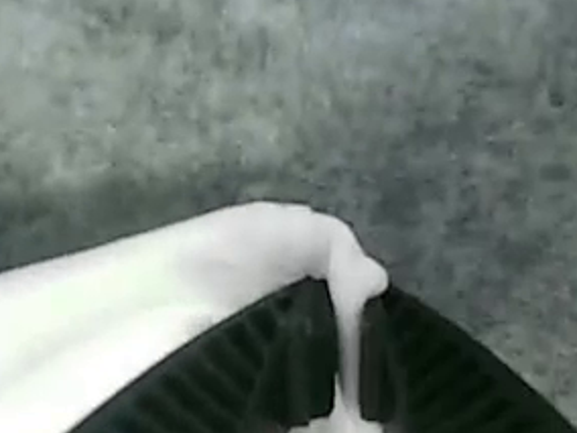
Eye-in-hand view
Query: Determine whether the surface at (437, 305) is positioned at a distance of less than 6 centimetres from the camera.
Result: No.
Query: Pick the farther one: the surface at (551, 425) or the surface at (537, 344).
Result: surface at (537, 344)
Query: From the viewpoint of this shot, is the surface at (376, 122) under 30 centimetres away?
Result: Yes.
Query: How far away from the viewer does the surface at (271, 259) sit? Answer in cm. Roughly is fine. Leave out the unit.
Result: 12
Query: Camera distance of the surface at (563, 175)? Answer in cm. Roughly is fine. Leave out the unit.
Result: 11
Query: For this image, determine the depth of the surface at (151, 92). Answer in cm. Roughly is fine. Leave out the unit.
Result: 11
